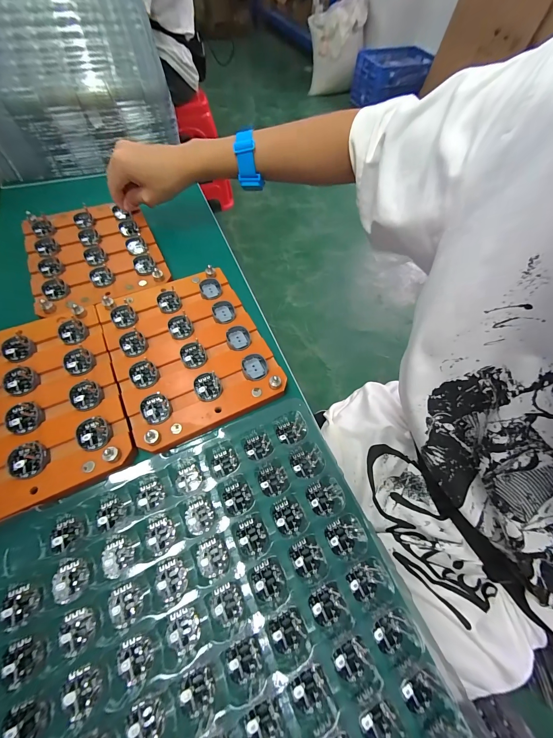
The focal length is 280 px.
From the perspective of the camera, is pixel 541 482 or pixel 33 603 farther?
pixel 541 482

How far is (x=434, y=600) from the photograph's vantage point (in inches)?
11.11

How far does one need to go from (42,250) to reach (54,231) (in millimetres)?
38

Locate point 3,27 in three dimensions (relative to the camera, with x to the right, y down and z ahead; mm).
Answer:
(-390, -489, 402)

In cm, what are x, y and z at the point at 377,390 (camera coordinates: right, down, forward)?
(14.3, 3.1, 39.9)

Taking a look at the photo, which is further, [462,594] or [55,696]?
[462,594]

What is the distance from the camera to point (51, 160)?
442 mm

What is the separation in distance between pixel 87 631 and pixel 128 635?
0.092ft

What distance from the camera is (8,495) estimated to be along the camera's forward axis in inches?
8.64

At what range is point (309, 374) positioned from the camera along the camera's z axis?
1118 millimetres

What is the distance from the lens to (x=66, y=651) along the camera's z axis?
185 millimetres

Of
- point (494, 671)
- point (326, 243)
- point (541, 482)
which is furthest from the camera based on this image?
point (326, 243)

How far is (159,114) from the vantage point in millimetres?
432

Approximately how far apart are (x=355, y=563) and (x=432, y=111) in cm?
37.2

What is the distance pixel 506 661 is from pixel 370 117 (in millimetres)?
543

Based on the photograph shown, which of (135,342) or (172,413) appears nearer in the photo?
(172,413)

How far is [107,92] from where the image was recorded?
15.86 inches

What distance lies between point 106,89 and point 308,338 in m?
0.922

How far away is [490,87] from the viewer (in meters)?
0.202

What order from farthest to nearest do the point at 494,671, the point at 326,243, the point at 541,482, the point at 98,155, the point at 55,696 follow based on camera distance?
the point at 326,243, the point at 98,155, the point at 494,671, the point at 541,482, the point at 55,696

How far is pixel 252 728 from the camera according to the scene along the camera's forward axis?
17.1 centimetres

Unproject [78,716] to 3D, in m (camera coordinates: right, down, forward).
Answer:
(-0.120, 0.210, 0.170)

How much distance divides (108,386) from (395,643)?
1.013 ft
